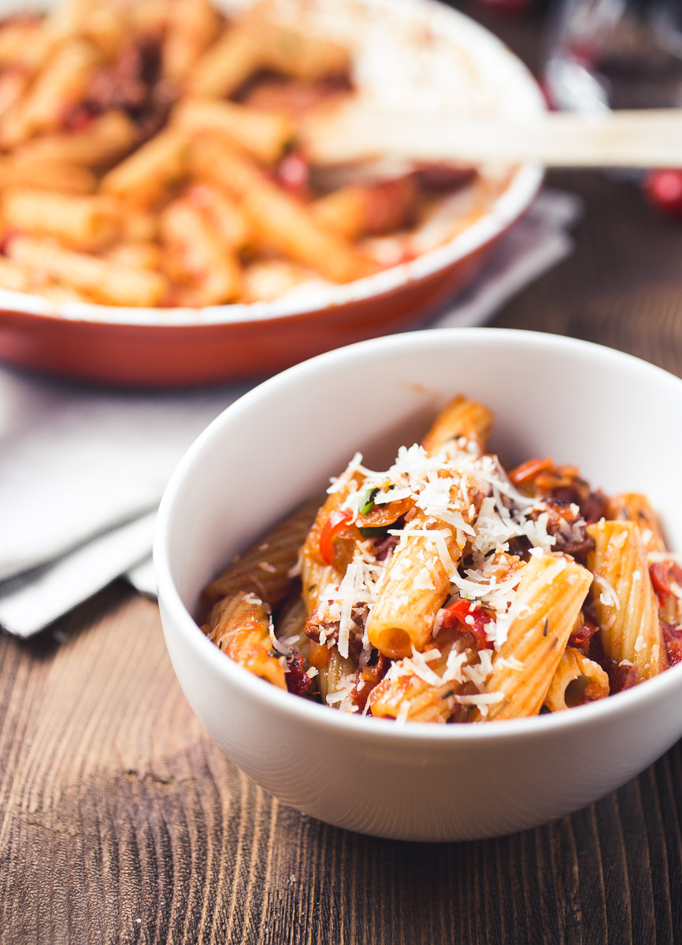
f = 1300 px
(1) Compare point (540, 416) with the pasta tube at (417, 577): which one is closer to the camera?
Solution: Going with the pasta tube at (417, 577).
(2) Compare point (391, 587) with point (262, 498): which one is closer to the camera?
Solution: Going with point (391, 587).
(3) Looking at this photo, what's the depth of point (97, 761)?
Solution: Around 31.7 centimetres.
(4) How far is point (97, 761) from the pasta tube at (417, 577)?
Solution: Roughly 10.2 centimetres.
